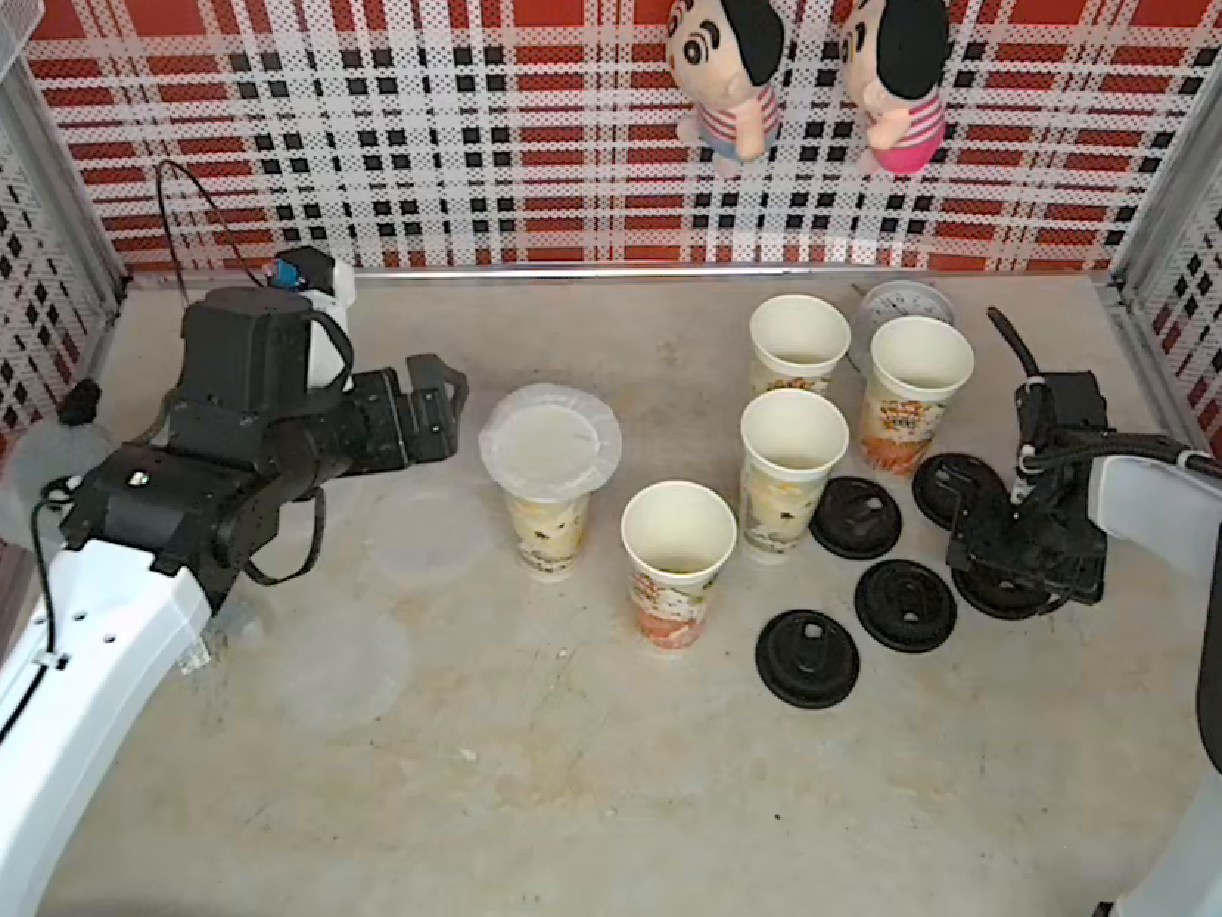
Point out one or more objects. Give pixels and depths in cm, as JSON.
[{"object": "back left paper cup", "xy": [795, 336], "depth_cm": 99.0}, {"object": "small white clock", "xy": [891, 301], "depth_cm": 115.5}, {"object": "black lid", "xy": [852, 516], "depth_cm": 101.0}, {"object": "black lid", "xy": [952, 491], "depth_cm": 102.9}, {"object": "back right paper cup", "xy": [919, 361], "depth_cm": 97.8}, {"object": "black lid", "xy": [904, 608], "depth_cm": 95.4}]
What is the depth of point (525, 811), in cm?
86.5
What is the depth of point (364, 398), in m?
0.671
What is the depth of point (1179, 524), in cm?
62.1
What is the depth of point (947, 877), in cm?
83.5
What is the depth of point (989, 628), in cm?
95.9
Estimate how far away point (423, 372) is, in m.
0.683
